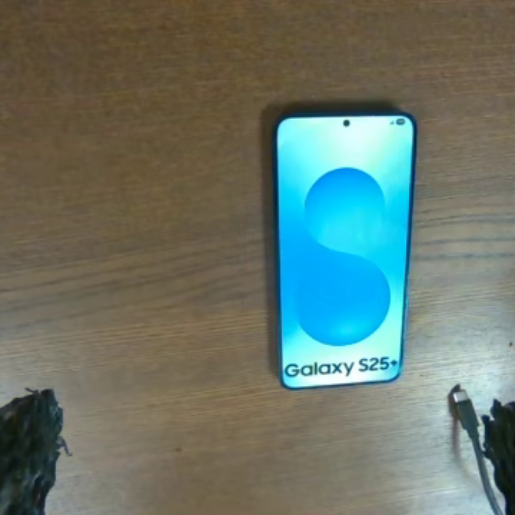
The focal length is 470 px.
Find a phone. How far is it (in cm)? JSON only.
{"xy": [345, 155], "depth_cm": 24.3}
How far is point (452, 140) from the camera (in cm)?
25.7
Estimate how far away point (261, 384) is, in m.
0.28
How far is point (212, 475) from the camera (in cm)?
29.8
